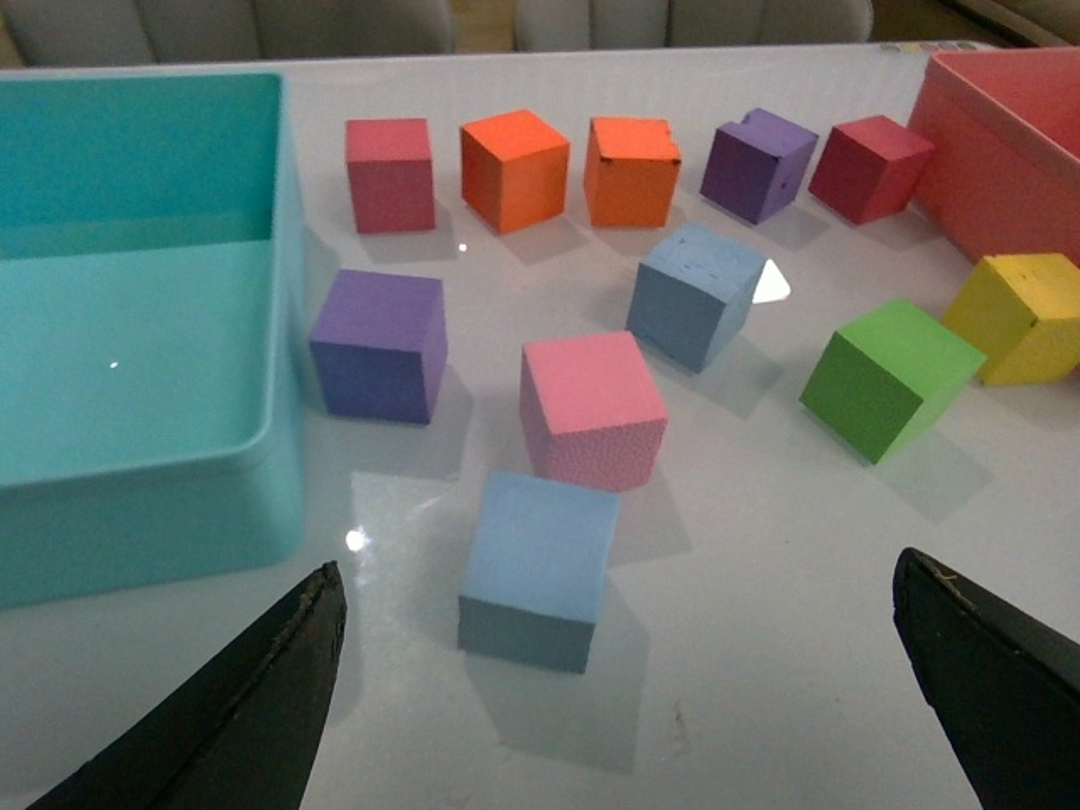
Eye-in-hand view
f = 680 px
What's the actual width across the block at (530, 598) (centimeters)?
5.3 cm
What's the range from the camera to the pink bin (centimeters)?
48.0 cm
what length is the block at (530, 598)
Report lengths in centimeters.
8.2 cm
